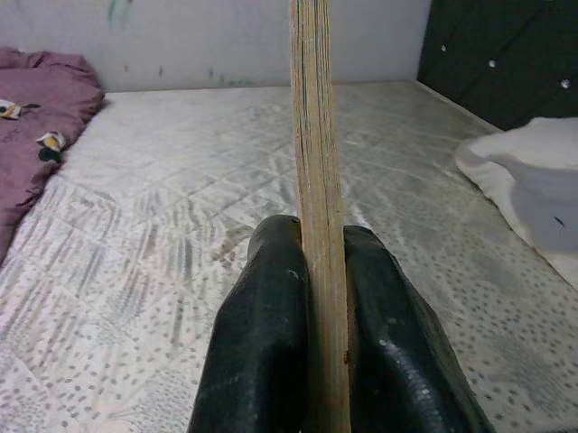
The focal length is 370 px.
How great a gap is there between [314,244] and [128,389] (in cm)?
44.7

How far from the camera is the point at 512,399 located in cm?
42.3

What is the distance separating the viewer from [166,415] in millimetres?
402

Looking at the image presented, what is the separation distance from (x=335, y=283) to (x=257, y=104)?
49.26 inches

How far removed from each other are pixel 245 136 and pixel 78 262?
0.561 metres

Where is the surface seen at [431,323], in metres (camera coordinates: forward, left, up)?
(0.063, -0.024, -0.018)

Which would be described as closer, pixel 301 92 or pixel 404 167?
pixel 301 92

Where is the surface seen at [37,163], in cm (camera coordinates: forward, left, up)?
(83.2, 57.8, 11.9)

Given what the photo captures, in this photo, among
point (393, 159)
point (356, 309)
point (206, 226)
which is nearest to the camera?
point (356, 309)

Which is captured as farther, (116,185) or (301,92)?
(116,185)

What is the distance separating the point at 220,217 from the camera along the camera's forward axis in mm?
707

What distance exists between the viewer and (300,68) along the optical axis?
87 millimetres

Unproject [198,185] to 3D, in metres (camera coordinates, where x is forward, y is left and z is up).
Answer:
(0.805, 0.204, 0.067)

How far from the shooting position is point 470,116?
3.859ft

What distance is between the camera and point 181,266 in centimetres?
59.4

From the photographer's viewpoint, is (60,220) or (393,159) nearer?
(60,220)

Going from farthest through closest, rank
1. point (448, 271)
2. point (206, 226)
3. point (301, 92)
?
point (206, 226)
point (448, 271)
point (301, 92)

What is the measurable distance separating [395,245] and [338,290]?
0.603 metres

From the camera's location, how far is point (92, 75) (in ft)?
4.155

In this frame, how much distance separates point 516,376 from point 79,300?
595 mm

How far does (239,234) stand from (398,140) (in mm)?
582

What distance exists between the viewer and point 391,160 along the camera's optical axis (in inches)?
36.27

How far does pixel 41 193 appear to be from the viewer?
2.541ft
